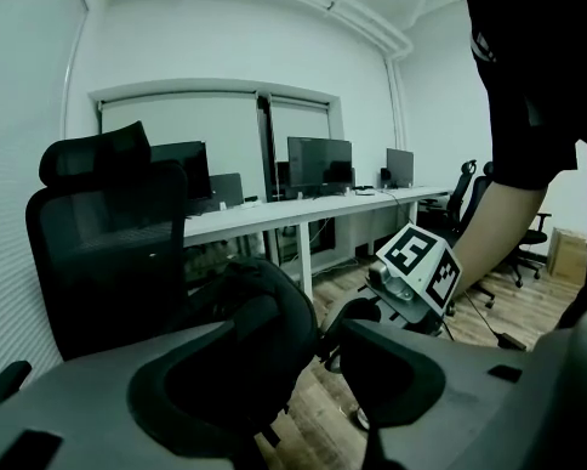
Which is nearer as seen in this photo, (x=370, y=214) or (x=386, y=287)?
(x=386, y=287)

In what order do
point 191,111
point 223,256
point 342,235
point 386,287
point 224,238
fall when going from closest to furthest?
point 386,287, point 224,238, point 191,111, point 223,256, point 342,235

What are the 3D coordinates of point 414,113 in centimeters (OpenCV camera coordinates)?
(182.8, -182.3, 215.5)

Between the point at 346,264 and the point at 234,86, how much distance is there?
83.29 inches

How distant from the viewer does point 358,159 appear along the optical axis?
1.99 meters

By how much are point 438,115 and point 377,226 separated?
182.2cm

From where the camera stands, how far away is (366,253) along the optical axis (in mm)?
2233

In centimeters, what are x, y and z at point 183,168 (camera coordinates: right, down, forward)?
(-69.3, -42.1, 101.2)

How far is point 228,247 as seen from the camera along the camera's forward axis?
6.173 ft

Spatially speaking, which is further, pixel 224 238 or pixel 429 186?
pixel 429 186

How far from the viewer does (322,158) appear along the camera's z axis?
1450mm

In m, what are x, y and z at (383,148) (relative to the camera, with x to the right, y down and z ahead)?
(1.231, -1.168, 2.202)

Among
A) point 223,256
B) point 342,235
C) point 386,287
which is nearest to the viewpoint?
point 386,287

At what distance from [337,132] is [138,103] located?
6.428ft

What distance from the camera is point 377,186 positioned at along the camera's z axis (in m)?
2.24

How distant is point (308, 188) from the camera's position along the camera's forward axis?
1.54 meters

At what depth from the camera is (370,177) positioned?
2141 mm

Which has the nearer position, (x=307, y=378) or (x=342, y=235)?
(x=307, y=378)

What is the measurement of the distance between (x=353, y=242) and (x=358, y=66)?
2.30m

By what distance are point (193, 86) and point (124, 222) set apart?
1.47 metres

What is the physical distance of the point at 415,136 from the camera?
7.403 feet

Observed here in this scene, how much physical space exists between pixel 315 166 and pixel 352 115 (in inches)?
40.86

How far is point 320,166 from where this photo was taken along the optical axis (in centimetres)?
147.4
